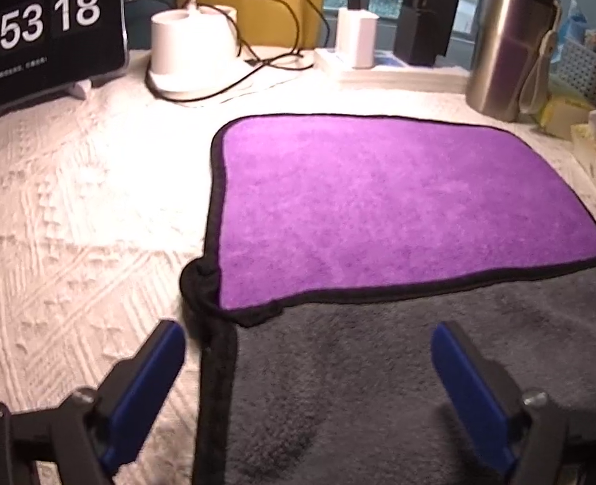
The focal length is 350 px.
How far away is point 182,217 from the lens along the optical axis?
0.193 m

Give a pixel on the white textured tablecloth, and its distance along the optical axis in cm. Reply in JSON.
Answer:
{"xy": [20, 263], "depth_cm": 15.7}

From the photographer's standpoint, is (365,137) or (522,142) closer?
(365,137)

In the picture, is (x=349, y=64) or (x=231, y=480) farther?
(x=349, y=64)

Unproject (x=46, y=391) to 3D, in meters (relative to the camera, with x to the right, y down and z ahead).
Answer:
(-0.111, 0.066, 0.115)

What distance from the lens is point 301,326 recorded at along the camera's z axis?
0.138 m

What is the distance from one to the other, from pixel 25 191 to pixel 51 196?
3.0cm

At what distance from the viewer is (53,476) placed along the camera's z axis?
91mm

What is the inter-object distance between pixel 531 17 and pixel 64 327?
44.3 centimetres

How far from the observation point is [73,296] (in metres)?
0.150

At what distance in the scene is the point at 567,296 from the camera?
158 millimetres

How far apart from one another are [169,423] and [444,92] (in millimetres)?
417

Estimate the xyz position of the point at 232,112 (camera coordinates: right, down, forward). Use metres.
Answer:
(-0.056, -0.109, 0.280)

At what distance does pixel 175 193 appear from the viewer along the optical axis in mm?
206

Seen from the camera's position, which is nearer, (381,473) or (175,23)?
(381,473)

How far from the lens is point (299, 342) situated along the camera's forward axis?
13.3 cm

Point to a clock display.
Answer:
(30, 28)

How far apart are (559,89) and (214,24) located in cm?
40.8

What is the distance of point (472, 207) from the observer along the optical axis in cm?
21.5
